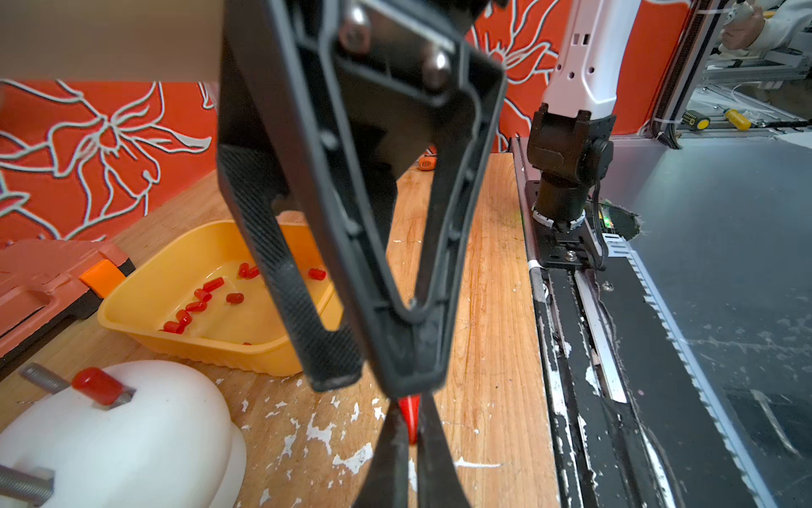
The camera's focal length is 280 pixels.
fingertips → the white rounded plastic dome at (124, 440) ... 16.7 cm
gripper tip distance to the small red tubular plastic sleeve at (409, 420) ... 1.5 cm
